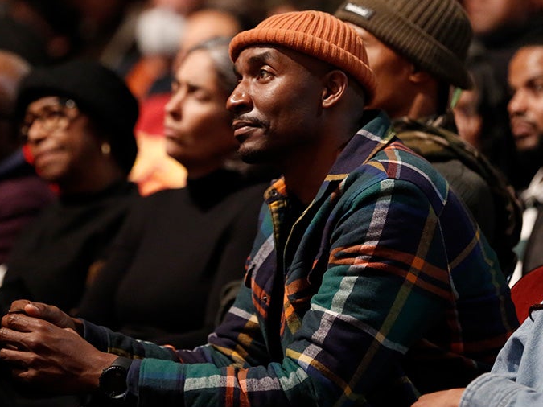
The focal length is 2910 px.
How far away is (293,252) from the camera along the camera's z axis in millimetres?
6989

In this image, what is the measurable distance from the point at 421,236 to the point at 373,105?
7.49 ft

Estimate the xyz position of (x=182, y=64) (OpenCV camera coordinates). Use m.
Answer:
(-0.30, -0.47, 9.83)

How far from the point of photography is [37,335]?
6.64m

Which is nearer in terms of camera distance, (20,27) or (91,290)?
(91,290)

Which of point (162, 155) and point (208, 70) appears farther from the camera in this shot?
point (162, 155)

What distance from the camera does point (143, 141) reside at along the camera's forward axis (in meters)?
13.1

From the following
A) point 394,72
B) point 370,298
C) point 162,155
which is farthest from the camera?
point 162,155

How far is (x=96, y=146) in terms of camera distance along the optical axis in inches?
404

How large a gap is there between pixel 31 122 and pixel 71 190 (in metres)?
0.29

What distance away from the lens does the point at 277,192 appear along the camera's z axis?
7.30 m

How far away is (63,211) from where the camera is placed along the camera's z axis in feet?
33.5

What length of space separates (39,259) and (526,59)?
6.03ft

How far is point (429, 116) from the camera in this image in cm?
899

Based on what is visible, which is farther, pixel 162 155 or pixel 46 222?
pixel 162 155

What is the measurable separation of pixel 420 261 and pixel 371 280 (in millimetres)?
146

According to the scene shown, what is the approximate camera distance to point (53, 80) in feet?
33.5

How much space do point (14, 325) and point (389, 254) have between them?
0.91 m

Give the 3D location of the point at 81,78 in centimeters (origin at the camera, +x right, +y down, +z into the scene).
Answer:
(-67, -44, 1023)

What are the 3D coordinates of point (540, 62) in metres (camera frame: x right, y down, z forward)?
(0.93, -0.49, 10.08)

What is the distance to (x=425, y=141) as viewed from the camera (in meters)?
8.27

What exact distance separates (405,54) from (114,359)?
7.88 feet

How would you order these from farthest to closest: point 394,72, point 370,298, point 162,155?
point 162,155 → point 394,72 → point 370,298
